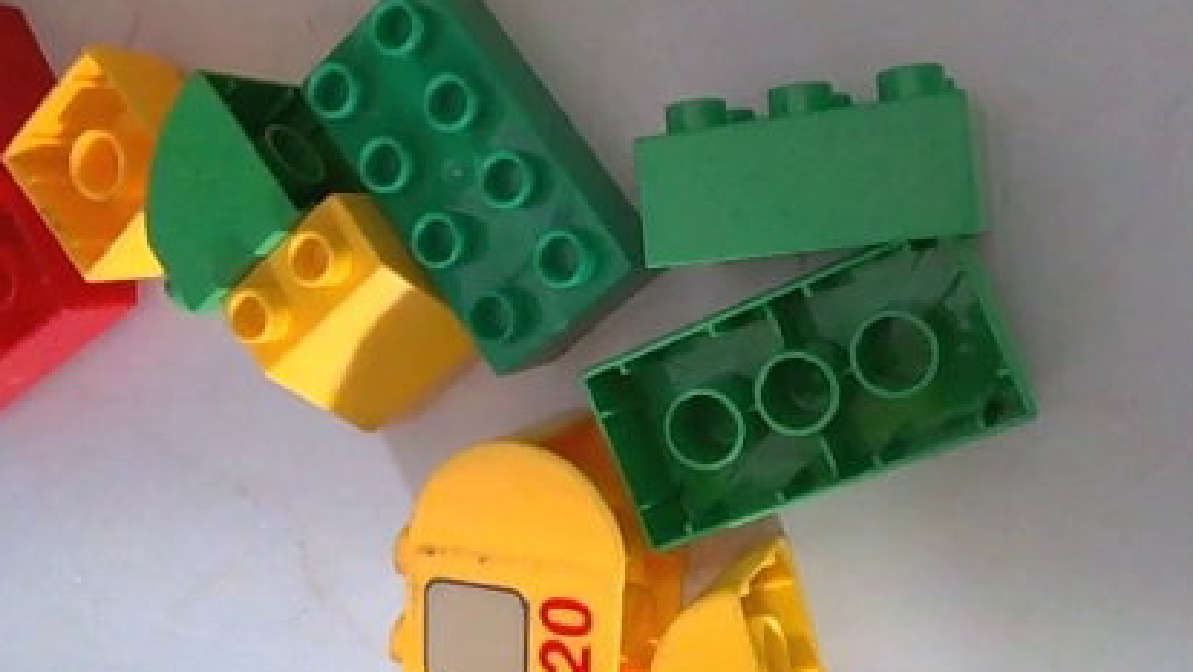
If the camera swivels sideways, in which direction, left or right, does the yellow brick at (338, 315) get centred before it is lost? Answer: Left.
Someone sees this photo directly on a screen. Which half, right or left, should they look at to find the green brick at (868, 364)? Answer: Right.
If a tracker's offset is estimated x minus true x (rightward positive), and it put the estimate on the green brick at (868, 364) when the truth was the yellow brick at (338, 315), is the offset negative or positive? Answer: Positive.
